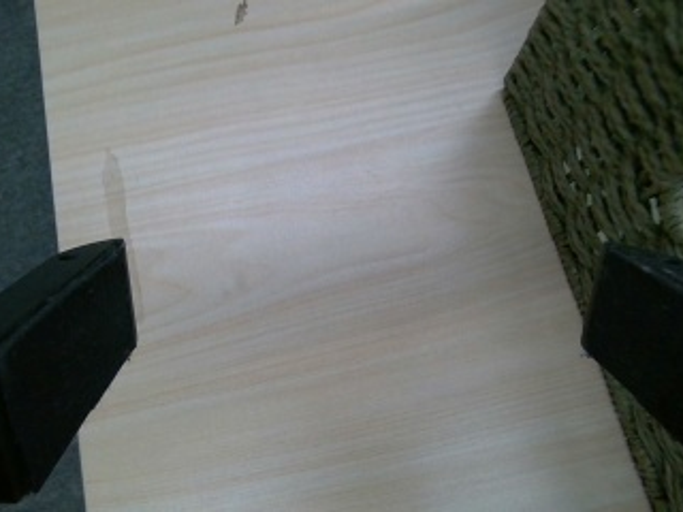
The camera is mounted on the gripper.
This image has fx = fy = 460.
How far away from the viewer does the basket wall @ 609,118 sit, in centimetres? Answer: 16.6 centimetres
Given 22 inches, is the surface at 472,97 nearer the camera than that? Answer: Yes
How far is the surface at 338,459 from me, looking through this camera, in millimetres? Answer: 200 millimetres
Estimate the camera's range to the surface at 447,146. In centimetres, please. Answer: 23.2 centimetres
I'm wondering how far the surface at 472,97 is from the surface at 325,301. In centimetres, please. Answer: 12.9 centimetres
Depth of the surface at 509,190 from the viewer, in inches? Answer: 8.9 inches
